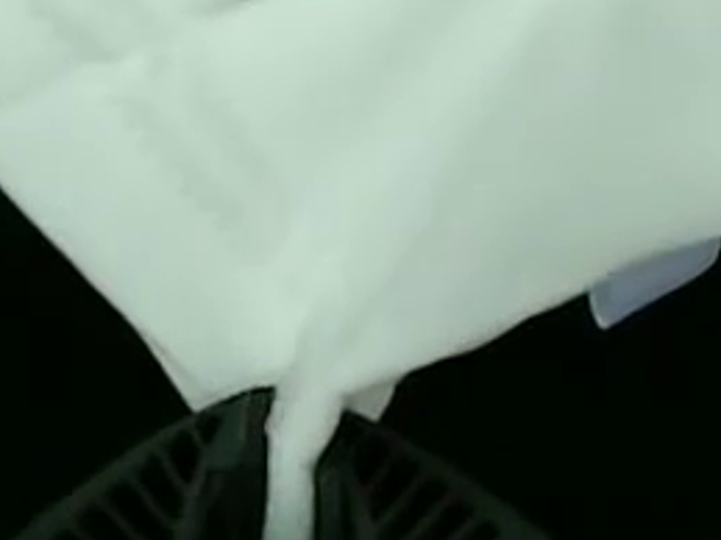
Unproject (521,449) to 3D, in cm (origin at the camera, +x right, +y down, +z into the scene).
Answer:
(2.5, 2.7, 19.3)

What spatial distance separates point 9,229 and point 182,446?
1.94 inches

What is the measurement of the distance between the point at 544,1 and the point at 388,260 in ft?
0.108

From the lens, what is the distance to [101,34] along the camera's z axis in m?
0.134

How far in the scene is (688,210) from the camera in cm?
14.6

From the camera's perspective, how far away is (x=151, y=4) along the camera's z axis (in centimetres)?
13.4

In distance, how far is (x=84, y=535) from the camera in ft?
0.349

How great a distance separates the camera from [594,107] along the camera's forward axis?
14.1 centimetres

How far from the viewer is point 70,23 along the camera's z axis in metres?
0.133

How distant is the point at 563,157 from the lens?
0.467 ft

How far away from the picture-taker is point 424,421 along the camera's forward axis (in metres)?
0.188

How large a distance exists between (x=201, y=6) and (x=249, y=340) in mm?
37

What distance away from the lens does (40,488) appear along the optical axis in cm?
18.8

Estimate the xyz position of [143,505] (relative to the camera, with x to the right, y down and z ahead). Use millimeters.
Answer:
(-19, 21, 112)

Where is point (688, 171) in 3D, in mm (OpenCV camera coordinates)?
(38, -11, 145)

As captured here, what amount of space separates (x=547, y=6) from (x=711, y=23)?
0.019 metres
